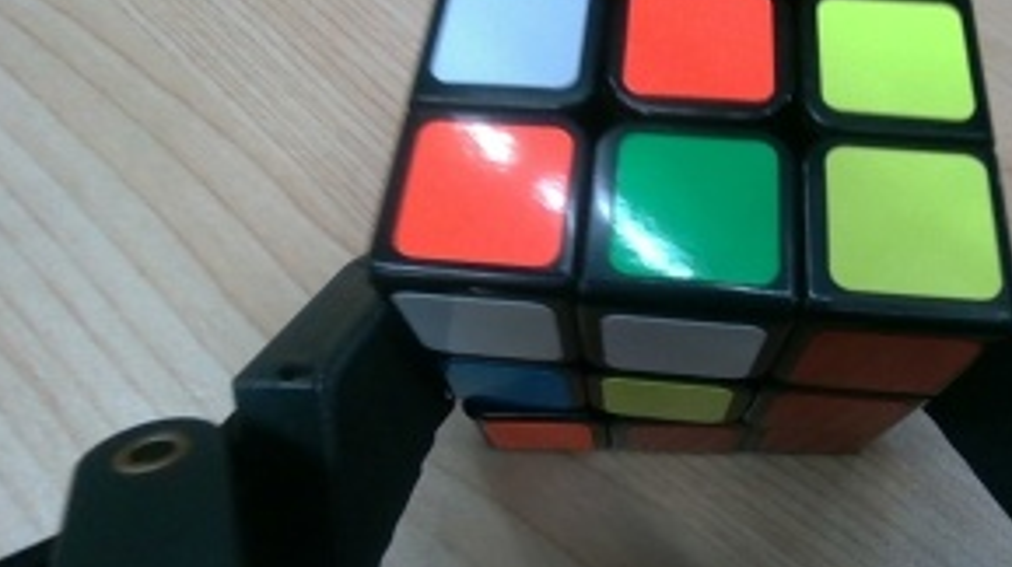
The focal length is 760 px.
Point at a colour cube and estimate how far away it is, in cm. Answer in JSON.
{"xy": [691, 264], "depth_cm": 5.9}
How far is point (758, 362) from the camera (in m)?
0.067
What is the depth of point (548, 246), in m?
0.060
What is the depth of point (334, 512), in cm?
6.4
